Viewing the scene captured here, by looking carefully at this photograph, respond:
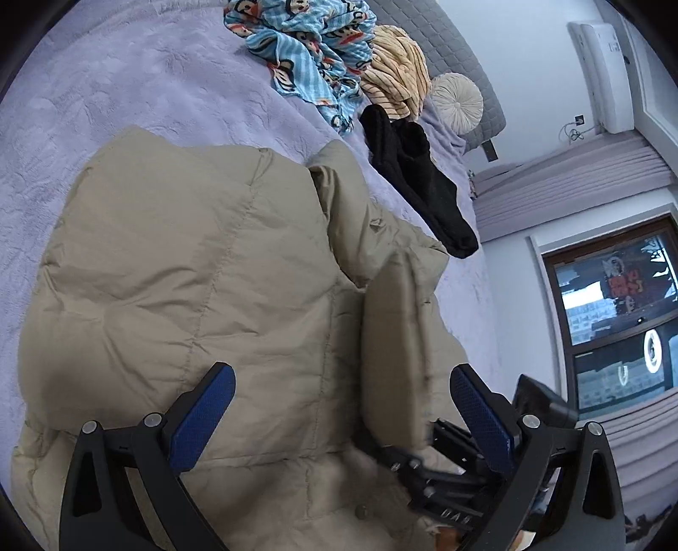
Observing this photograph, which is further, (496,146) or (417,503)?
(496,146)

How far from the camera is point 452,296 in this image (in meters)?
0.557

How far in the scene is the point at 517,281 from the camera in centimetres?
139.5

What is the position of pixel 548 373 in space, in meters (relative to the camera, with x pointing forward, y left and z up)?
(1.078, -1.158, -0.467)

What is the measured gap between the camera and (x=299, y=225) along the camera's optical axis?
19.1 cm

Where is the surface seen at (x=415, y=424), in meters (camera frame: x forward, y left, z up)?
(0.152, -0.049, -0.088)

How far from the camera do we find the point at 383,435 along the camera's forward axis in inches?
6.68

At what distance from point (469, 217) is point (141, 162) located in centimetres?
117.9

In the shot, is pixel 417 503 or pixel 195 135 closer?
pixel 417 503

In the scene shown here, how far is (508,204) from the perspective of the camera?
1419mm

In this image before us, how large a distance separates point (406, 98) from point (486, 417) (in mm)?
768

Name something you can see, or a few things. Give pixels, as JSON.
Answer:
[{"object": "lilac bed", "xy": [127, 85]}]

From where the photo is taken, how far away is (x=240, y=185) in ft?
0.498

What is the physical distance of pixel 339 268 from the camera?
0.251 metres

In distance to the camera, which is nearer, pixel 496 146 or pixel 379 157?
pixel 379 157

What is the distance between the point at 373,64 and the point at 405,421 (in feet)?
2.670

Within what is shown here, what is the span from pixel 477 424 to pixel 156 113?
0.291 metres

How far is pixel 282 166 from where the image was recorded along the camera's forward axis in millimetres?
189
